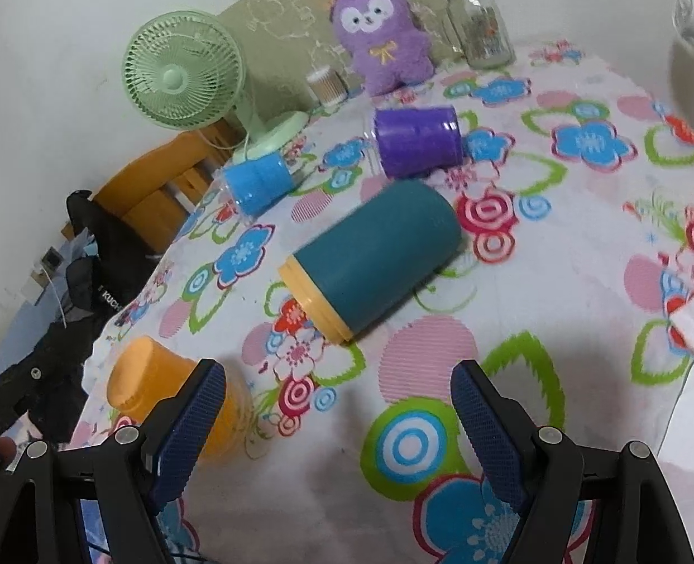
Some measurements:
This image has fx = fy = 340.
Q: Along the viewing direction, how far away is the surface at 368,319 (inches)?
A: Depth: 8.0 in.
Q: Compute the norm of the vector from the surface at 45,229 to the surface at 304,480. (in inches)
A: My estimate is 61.0 in.
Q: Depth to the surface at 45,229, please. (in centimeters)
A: About 102.3 cm from the camera.
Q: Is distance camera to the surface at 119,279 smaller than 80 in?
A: Yep
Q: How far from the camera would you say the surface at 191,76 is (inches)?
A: That's 16.4 in.
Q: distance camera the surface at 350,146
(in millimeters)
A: Roughly 420 mm.
